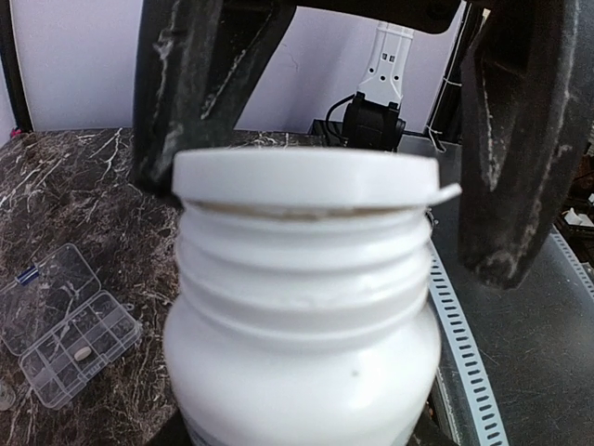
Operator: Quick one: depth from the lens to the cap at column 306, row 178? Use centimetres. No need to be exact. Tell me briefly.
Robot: The depth is 4 cm.
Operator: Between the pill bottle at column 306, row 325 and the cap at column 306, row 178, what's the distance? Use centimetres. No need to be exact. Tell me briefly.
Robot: I'd say 2 cm.
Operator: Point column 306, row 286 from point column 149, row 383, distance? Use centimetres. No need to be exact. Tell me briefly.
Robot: They're about 27 cm apart.
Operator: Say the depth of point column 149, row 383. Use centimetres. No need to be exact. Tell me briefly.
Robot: Maybe 25 cm.
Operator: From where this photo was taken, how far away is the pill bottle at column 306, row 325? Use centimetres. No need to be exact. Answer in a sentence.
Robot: The camera is 5 cm from the pill bottle at column 306, row 325.
